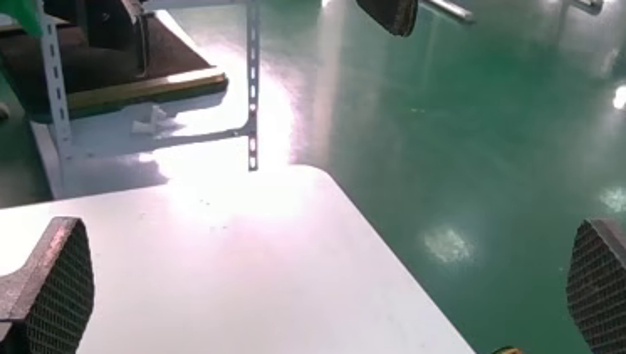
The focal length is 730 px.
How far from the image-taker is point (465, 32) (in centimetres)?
324.8

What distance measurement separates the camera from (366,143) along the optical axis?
239.4cm

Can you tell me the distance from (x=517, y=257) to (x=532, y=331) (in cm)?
27.8

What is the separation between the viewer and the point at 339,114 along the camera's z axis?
255.6cm

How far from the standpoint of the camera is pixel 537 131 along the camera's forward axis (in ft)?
8.267

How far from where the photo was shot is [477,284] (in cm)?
183.1

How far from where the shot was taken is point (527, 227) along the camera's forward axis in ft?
6.723

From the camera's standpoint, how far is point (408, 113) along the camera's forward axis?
259.2 centimetres

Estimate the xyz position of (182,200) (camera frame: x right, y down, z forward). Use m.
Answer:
(-0.184, 0.033, 1.020)

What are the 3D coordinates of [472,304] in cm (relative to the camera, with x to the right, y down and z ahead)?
(37.9, 30.7, 176.4)

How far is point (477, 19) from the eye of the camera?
342.0 centimetres

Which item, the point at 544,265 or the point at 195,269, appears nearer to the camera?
the point at 195,269

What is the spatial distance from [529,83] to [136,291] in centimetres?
229.6

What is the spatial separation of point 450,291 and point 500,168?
0.644m

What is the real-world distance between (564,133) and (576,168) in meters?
0.219

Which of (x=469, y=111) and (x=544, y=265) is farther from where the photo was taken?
(x=469, y=111)

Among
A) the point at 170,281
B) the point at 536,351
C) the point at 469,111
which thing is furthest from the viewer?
the point at 469,111

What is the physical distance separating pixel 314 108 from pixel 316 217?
63.89 inches

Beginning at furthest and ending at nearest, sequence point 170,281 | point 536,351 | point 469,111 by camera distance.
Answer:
point 469,111
point 536,351
point 170,281

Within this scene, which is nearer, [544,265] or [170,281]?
[170,281]

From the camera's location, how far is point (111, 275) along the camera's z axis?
87.9 centimetres

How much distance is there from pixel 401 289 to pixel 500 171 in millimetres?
1479

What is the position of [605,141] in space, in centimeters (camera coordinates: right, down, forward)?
(97.2, -11.6, 248.6)
